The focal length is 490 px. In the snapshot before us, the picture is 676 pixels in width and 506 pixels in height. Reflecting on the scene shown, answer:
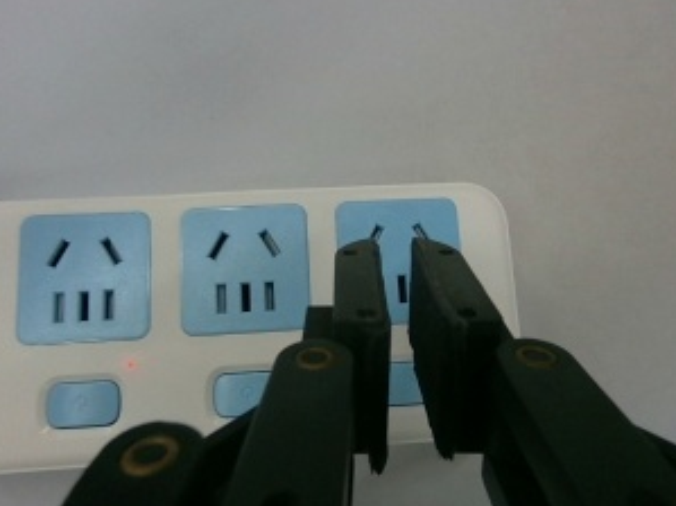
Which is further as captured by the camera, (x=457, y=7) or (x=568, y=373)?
(x=457, y=7)

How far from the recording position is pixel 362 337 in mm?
74

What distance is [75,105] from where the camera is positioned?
0.556 feet

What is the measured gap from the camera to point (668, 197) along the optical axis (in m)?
0.172

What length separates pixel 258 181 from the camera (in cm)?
16.8

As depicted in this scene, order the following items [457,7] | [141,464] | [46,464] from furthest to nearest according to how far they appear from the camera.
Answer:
[457,7] → [46,464] → [141,464]

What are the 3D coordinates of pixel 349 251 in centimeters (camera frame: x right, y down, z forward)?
(0.2, 0.0, 9.6)

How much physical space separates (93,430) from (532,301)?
13.7 cm

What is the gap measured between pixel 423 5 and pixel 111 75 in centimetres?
11.5

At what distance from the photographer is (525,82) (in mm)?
177

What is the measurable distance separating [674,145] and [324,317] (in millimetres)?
163

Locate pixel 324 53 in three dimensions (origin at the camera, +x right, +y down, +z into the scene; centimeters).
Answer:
(-0.5, -7.2, 17.6)

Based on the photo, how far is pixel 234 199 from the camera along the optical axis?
0.136 metres

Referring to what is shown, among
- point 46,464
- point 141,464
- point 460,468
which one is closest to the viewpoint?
point 141,464

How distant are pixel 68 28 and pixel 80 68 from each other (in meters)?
0.016

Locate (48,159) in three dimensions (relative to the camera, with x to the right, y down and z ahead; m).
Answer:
(-0.097, -0.031, 0.166)

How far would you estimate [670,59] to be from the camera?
182 mm

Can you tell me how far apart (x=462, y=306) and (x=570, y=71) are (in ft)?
0.475

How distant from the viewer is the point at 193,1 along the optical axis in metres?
0.177

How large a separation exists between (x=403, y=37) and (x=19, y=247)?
142mm

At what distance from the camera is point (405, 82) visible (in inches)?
6.91

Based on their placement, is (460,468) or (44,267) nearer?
(44,267)

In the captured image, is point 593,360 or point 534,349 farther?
point 593,360
